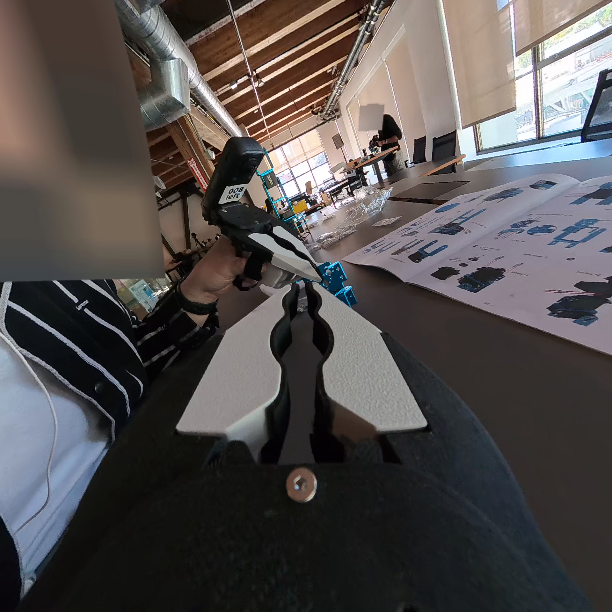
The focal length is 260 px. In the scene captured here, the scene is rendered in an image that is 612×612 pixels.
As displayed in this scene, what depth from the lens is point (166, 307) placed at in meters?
0.404

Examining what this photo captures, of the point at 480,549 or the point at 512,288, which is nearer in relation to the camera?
the point at 480,549

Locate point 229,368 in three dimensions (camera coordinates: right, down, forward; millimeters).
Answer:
(-24, 20, 81)

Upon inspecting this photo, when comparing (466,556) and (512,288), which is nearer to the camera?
(466,556)

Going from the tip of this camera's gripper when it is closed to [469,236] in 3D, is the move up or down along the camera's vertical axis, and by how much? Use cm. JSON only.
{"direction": "up", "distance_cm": 7.7}

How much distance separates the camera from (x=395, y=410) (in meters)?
0.068

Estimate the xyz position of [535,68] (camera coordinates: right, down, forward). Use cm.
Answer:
(284.0, -293.5, 317.5)

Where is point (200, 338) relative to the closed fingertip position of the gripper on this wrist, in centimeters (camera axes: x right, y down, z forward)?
(-17.3, 6.8, 27.4)

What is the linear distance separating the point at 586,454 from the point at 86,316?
1.295 ft

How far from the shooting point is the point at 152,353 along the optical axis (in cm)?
40.7

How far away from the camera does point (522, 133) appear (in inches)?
147.25

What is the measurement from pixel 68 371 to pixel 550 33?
4924 mm

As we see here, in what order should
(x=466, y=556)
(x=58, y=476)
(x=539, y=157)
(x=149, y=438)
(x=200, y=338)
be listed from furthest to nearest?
(x=539, y=157), (x=200, y=338), (x=58, y=476), (x=149, y=438), (x=466, y=556)

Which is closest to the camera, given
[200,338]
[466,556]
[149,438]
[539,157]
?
[466,556]

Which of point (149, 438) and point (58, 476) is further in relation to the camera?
point (58, 476)

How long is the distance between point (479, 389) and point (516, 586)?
0.147m

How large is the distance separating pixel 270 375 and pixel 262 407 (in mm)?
11

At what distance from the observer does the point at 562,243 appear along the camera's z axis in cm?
25.2

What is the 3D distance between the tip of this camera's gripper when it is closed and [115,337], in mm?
272

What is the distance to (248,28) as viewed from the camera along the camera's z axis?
143.59 inches

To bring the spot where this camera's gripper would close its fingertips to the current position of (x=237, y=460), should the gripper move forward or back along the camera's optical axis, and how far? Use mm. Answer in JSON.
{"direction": "back", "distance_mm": 96}

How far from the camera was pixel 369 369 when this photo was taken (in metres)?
0.080

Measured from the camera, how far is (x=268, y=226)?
341 millimetres

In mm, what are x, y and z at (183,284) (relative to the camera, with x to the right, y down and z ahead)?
(-185, -33, 387)

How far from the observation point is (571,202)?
30.3cm

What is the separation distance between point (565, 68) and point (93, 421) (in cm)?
503.3
